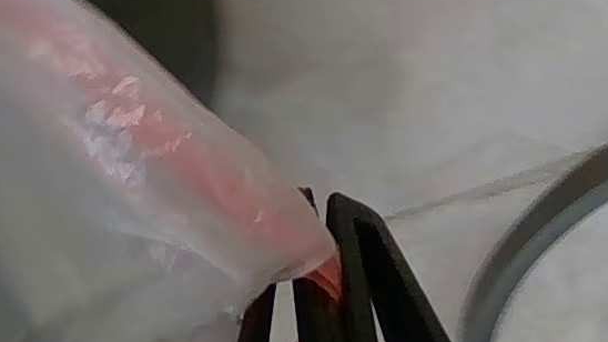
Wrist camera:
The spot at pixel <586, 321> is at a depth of 13.1 in.
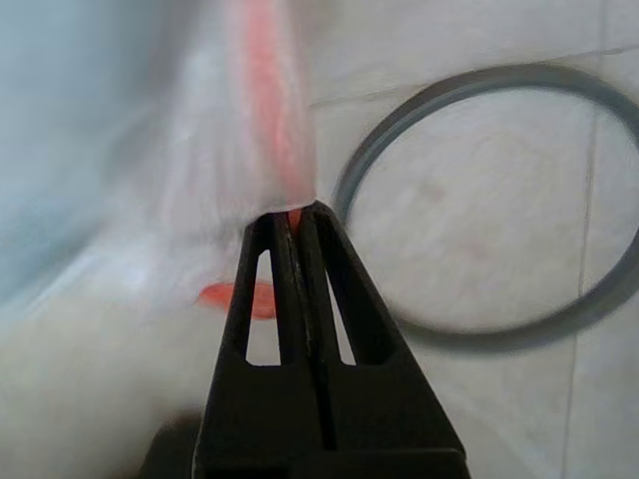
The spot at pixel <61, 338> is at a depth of 19.8 in.
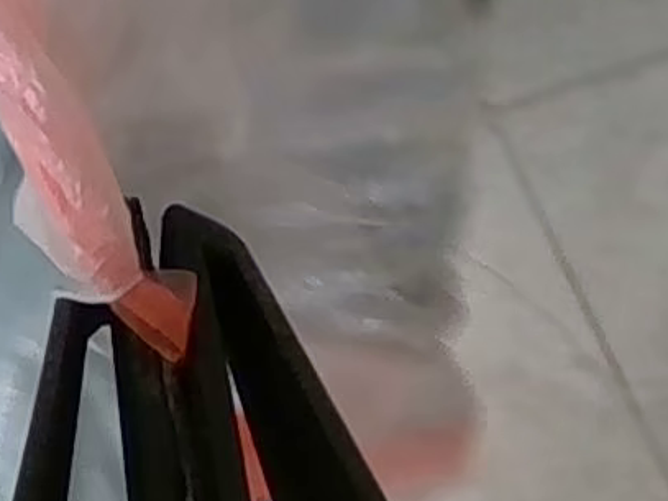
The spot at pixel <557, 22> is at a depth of 16.0 in.
